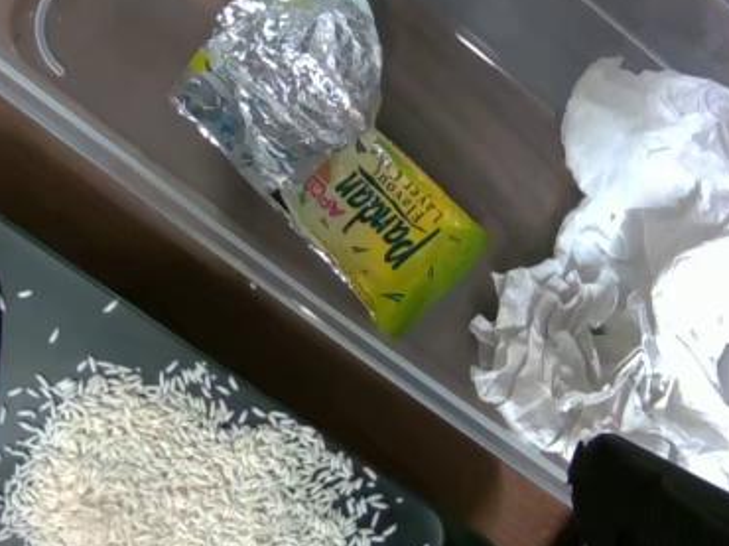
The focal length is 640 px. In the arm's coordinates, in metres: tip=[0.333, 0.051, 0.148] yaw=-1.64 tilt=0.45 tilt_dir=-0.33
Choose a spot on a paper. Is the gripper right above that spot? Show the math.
Paper: at (710, 259)
Where the gripper would land: (217, 324)
Error right in the image: about 0.156 m
Error up in the image: about 0.030 m
Image right, in the arm's axes = (cos(yaw), sin(yaw)) = (cos(-1.64), sin(-1.64)) = (-0.069, -0.998)
Image up, in the arm's axes = (-sin(yaw), cos(yaw)) = (0.998, -0.069)
Move = error right * image right + error up * image up = 0.156 * (-0.069, -0.998) + 0.030 * (0.998, -0.069) = (0.019, -0.158) m
Target = tip + move = (0.333, 0.051) + (0.019, -0.158) = (0.352, -0.107) m
Distance to move = sqrt(0.019^2 + (-0.158)^2) = 0.159 m
Lined up (within 0.02 m)? 0.159 >= 0.02, so no
